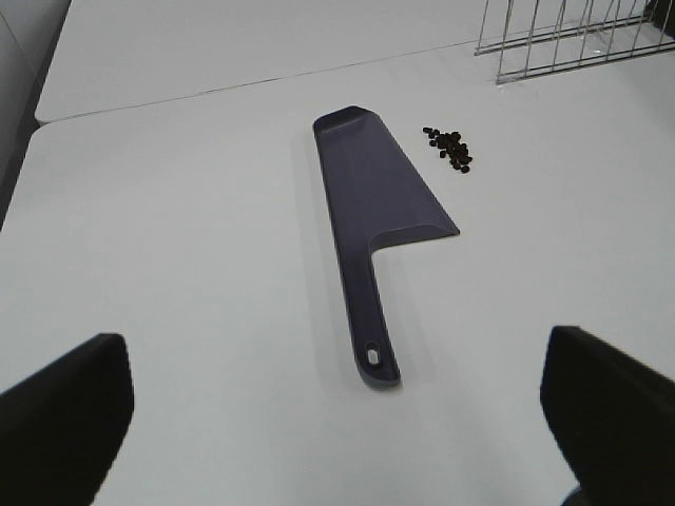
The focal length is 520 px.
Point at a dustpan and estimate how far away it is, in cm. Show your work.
Pixel: (374, 200)
Edge pixels: (336, 253), (459, 231)
Span in pixels = sqrt((459 - 336)**2 + (253 - 231)**2) = 125 px
Real span ~ 11.9 cm
Distance from the camera = focal length * real span / span in pixels = 520 * 11.9 / 125 = 49.5 cm
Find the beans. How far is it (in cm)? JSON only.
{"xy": [448, 149], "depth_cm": 57.9}
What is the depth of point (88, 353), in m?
0.10
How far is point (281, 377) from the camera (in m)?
0.41
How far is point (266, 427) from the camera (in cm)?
38.6
